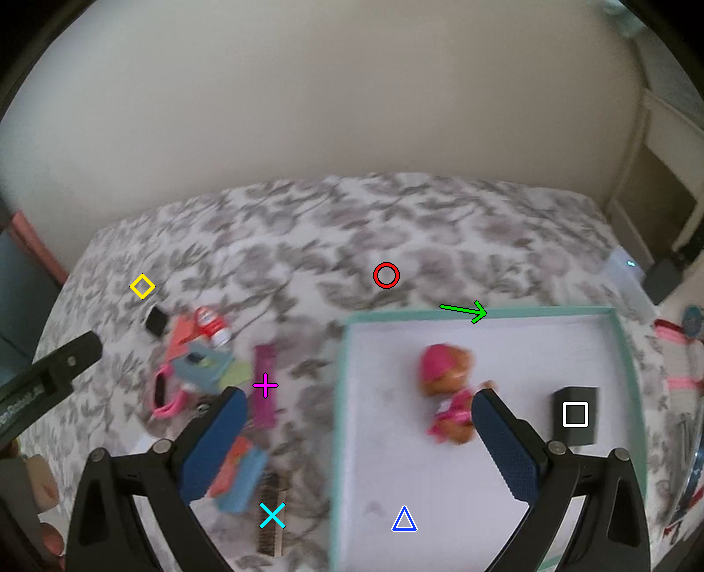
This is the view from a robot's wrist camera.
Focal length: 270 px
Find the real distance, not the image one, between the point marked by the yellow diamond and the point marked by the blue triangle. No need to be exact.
47 cm
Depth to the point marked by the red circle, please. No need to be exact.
28 cm
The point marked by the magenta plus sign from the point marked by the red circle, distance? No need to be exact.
16 cm
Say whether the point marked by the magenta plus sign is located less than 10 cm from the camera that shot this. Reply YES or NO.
NO
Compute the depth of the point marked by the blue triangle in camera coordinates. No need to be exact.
16 cm
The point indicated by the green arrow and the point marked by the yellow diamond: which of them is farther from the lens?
the point marked by the yellow diamond
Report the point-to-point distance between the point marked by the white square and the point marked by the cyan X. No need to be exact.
26 cm
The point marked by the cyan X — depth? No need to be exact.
16 cm
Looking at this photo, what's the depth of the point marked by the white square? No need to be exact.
15 cm
